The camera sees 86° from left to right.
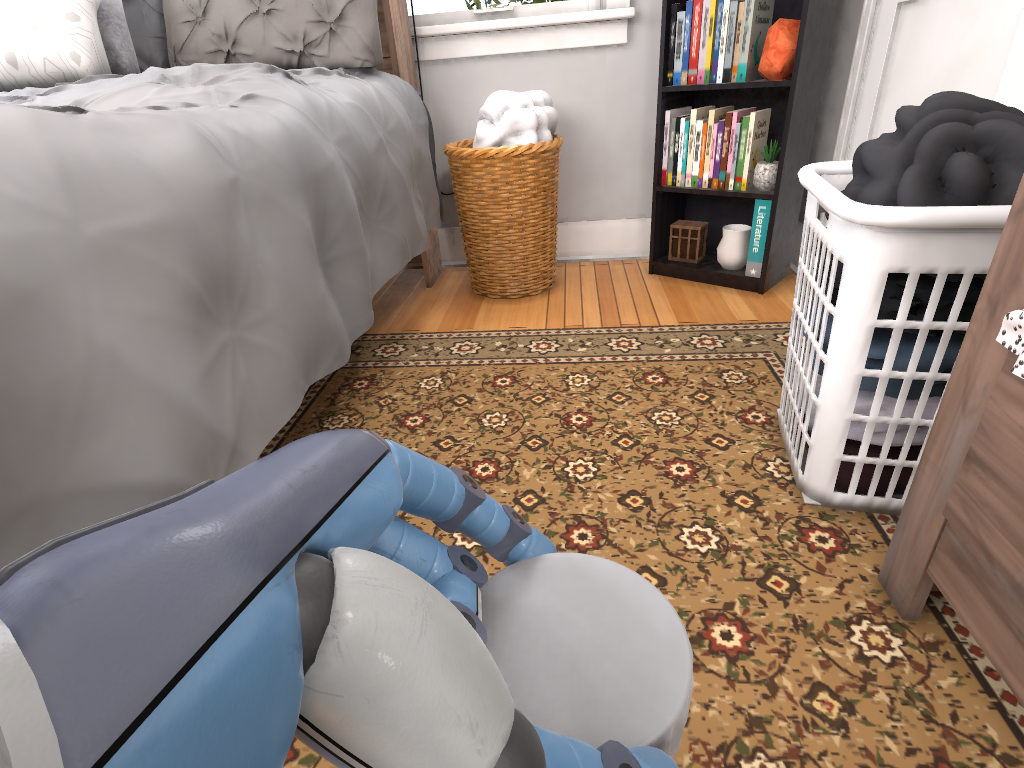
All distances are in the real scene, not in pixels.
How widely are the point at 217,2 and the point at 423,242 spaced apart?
0.821 metres

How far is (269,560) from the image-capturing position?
7.0 centimetres

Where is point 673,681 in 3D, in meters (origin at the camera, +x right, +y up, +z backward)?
(0.037, -0.068, -0.127)

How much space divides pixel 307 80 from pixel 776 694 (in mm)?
1448

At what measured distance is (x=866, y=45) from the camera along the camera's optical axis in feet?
4.852

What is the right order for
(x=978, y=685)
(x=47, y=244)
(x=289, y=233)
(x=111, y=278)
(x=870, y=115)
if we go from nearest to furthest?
(x=47, y=244) < (x=111, y=278) < (x=978, y=685) < (x=289, y=233) < (x=870, y=115)

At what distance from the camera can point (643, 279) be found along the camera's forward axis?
201.2 cm

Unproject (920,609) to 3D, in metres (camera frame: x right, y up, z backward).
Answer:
(0.542, -0.299, -0.732)

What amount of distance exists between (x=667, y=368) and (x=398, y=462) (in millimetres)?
1349

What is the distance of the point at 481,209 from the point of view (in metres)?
1.879

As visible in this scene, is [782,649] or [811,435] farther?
[811,435]

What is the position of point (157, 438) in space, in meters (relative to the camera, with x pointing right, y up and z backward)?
(-0.358, -0.055, -0.558)

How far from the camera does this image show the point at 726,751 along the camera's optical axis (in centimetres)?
62.1

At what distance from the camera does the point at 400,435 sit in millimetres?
1225

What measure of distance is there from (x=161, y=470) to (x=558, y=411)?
846mm

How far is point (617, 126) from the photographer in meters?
2.013

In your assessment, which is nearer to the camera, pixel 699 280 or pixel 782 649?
pixel 782 649

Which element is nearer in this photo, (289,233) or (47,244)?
(47,244)

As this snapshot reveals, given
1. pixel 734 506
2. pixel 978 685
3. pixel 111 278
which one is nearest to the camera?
pixel 111 278

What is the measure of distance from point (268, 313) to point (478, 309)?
1090mm

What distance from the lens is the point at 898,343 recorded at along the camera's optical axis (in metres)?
0.765

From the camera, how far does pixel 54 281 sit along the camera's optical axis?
47.2cm
